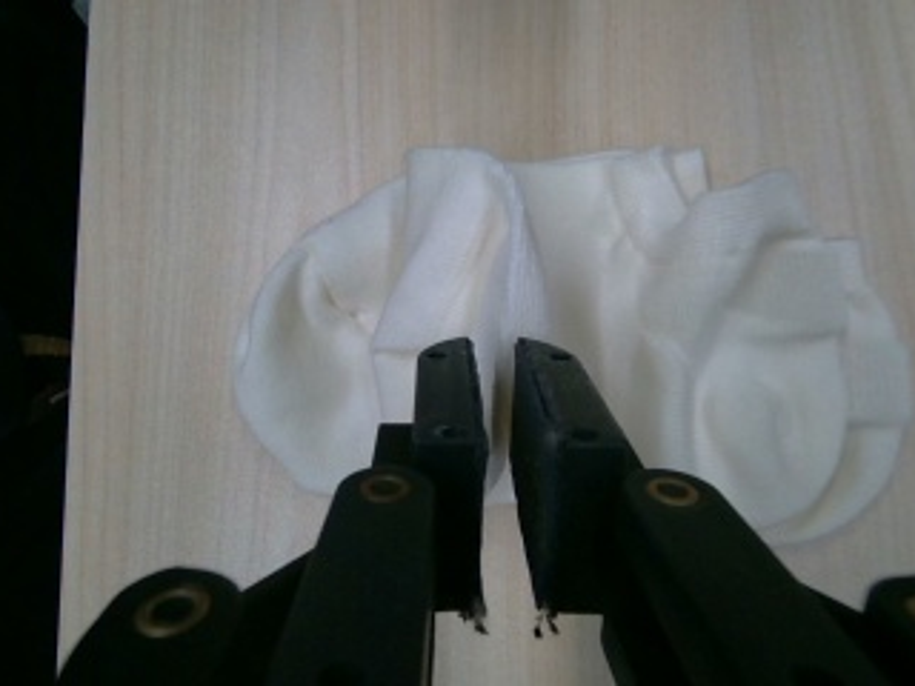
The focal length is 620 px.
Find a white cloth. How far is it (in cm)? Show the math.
Location: (681, 278)
Edge pixels: (259, 295), (907, 365)
Apparent size = √((907 − 259)² + (365 − 295)²) = 652 px
Real size ≈ 15.9 cm
Depth = focal length × real size ÷ apparent size = 620 × 15.9 ÷ 652 = 15.1 cm
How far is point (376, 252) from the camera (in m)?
0.17
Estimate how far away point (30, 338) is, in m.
0.28
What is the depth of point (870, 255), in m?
0.15
